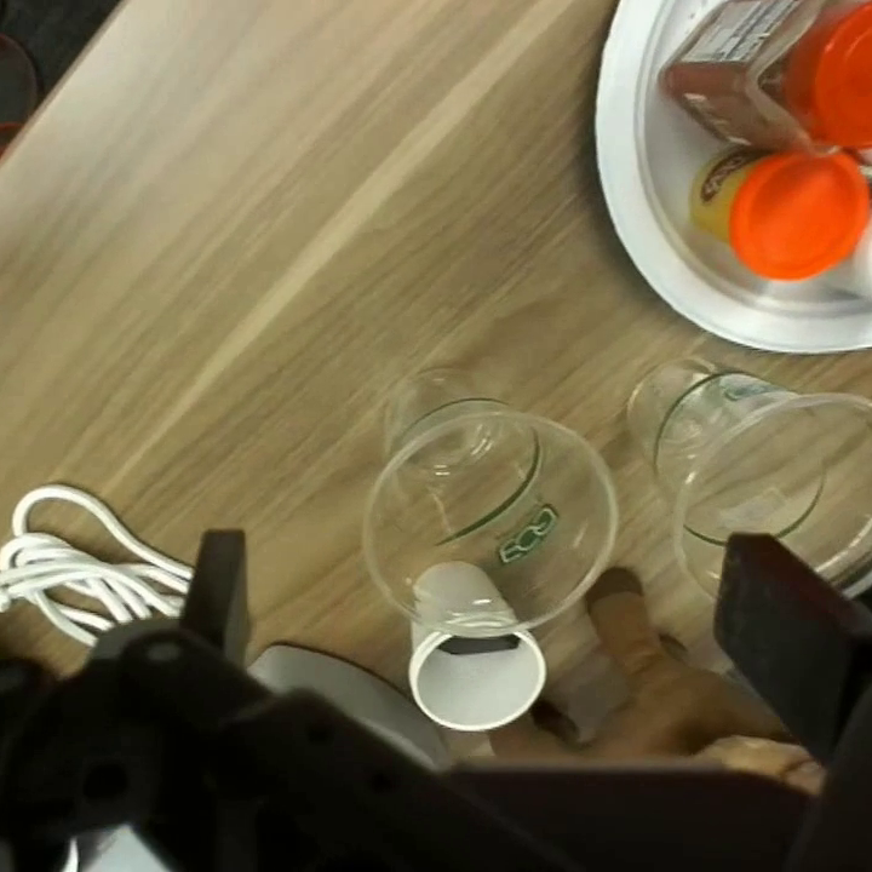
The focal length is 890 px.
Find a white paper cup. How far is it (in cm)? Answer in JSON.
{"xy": [480, 684], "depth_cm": 42.3}
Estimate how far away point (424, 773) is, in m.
0.087
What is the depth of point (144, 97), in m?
0.366
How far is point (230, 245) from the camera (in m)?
0.392
